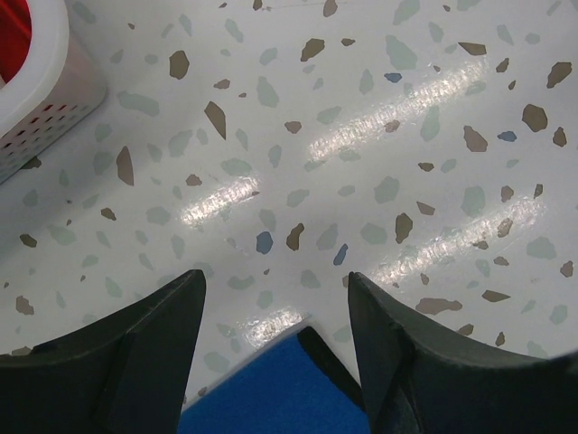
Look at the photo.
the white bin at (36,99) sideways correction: 10 cm left
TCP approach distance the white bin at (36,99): 5 cm
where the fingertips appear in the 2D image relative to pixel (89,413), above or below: above
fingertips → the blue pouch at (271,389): 14 cm
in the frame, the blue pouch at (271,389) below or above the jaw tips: below
